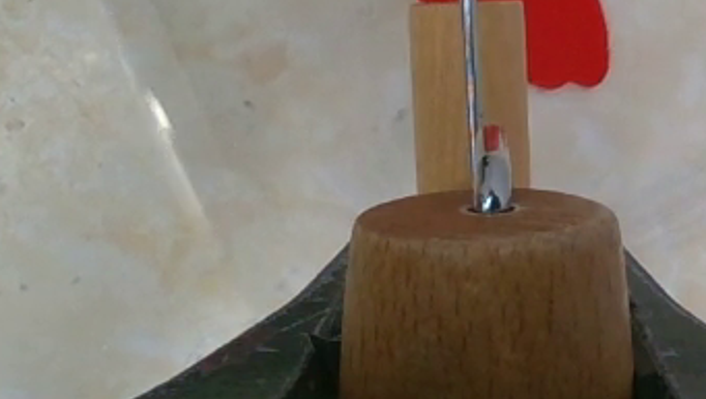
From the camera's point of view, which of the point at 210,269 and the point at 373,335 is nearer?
the point at 373,335

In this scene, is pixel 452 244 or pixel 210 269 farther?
pixel 210 269

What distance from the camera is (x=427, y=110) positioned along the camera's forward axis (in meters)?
0.22

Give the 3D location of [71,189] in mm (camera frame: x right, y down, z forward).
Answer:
(-102, -5, 357)

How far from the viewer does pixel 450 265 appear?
90 mm

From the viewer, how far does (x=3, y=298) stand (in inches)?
14.10

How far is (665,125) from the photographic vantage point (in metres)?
0.39

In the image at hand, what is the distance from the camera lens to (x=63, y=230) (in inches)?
14.10

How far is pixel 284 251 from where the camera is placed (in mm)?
369

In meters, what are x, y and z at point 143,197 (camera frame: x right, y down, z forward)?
(-0.077, -0.002, 0.360)

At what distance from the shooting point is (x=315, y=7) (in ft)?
1.18

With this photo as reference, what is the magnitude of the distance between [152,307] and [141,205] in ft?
0.13

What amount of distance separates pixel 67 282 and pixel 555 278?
0.30 m

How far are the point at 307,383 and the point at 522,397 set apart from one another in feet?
0.07

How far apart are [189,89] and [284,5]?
0.05 m

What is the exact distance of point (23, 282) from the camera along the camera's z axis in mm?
358

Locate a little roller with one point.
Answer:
[473,94]
